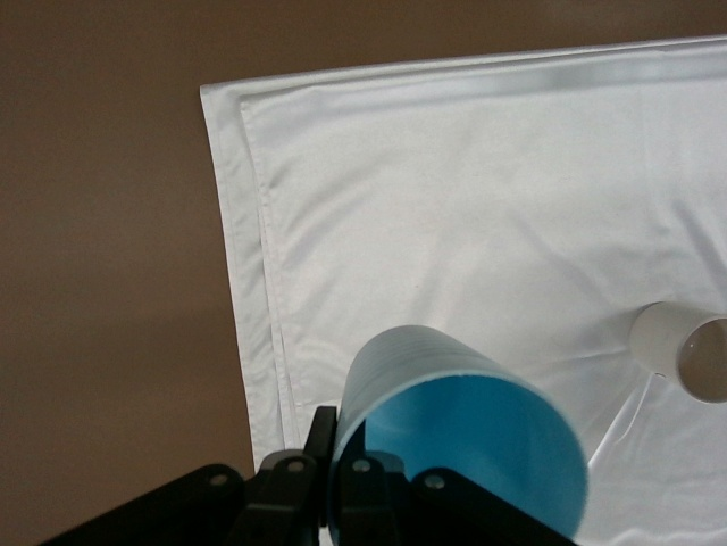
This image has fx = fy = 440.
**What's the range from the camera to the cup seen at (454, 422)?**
Approx. 0.207 m

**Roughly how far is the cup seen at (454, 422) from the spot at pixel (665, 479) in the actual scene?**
Approx. 0.519 m

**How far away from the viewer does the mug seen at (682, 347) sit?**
Approx. 0.438 m

